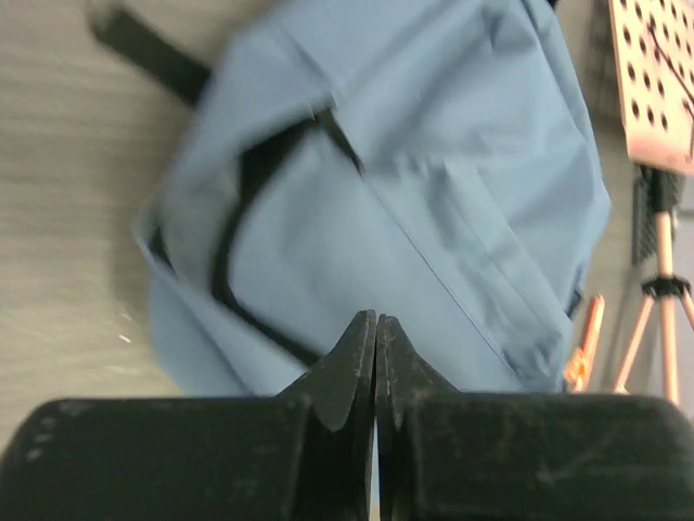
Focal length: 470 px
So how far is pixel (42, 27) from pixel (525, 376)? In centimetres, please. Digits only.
39
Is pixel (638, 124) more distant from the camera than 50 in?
No.
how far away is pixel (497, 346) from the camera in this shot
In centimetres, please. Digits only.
36
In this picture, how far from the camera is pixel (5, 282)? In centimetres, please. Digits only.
26
